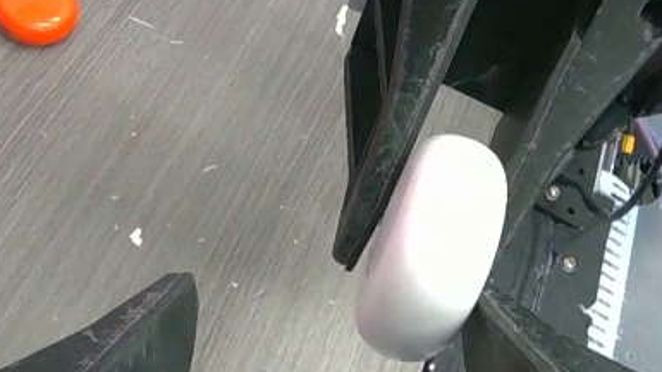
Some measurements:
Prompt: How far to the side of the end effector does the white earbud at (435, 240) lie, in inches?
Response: Should be 0.8 in to the right.

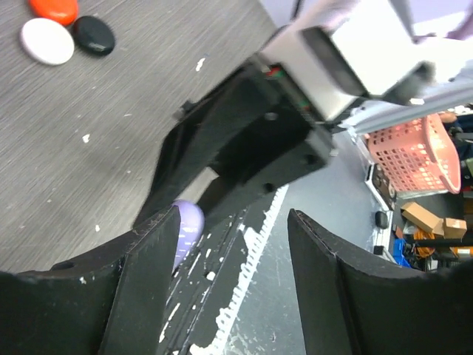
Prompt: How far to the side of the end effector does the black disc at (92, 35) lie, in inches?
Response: Should be 6.9 in to the left.

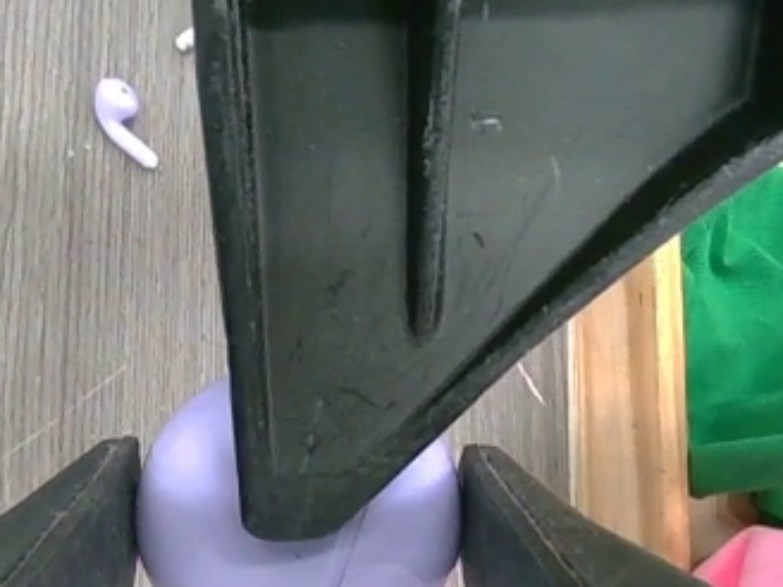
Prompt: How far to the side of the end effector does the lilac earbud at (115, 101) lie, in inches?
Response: Should be 2.5 in to the left.

